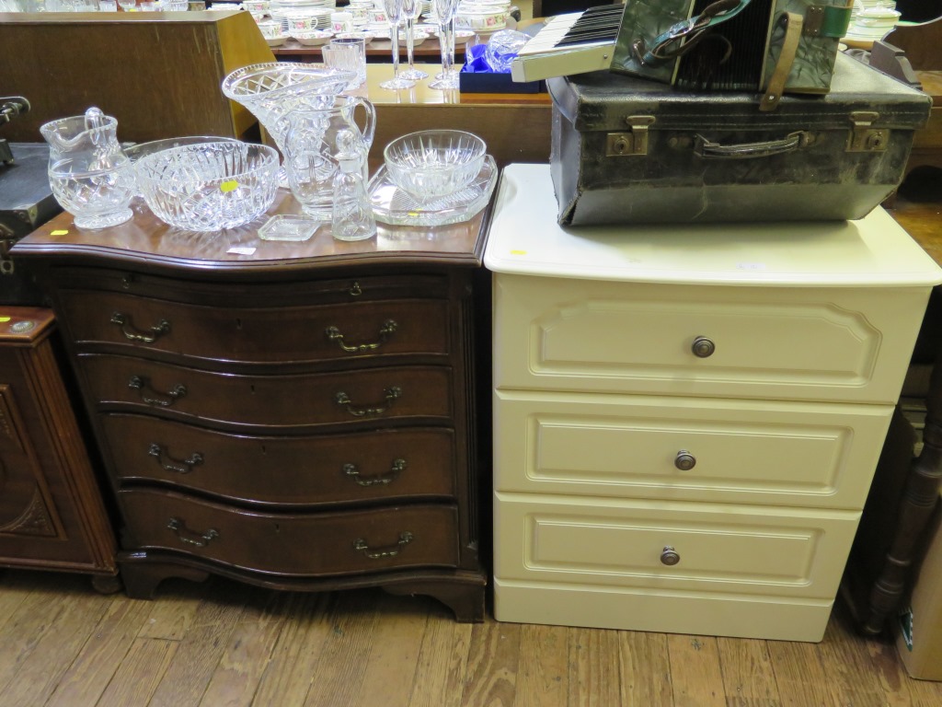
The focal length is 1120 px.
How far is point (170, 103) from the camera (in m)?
2.174
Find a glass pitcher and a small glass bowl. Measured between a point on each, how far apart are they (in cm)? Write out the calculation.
Glass pitcher: at (323, 150), depth ≈ 199.9 cm
Small glass bowl: at (209, 184), depth ≈ 191.7 cm
Difference across the image ≈ 19.8 cm
Depth difference = 199.9 − 191.7 = 8.2 cm
Total distance = √(difference across the image² + depth difference²) = √(19.8² + 8.2²) = 21.4 cm
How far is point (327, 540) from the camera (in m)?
2.115
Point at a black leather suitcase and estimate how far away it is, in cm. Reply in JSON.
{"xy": [728, 150], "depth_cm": 174.3}
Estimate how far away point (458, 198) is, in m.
1.945
